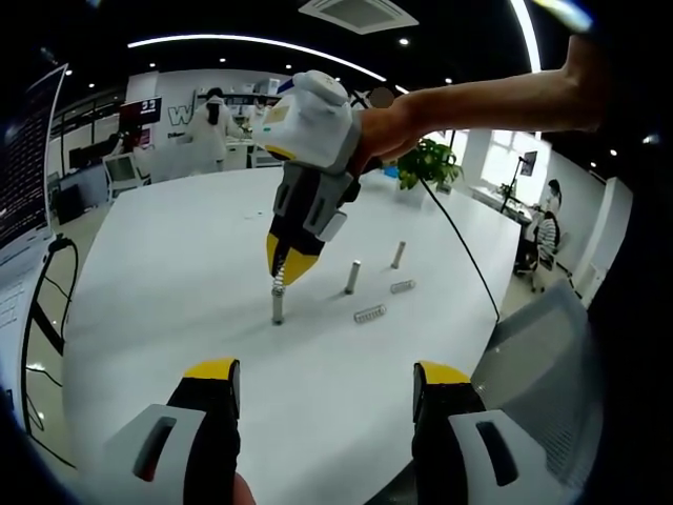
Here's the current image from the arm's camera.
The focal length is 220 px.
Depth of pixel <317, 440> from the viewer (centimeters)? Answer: 16.3 cm
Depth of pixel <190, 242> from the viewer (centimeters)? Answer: 40.4 cm
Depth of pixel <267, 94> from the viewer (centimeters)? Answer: 438.7 cm
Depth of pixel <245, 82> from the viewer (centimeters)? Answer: 394.9 cm
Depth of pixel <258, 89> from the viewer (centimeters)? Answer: 425.7 cm
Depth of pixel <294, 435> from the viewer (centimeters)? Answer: 16.4 cm
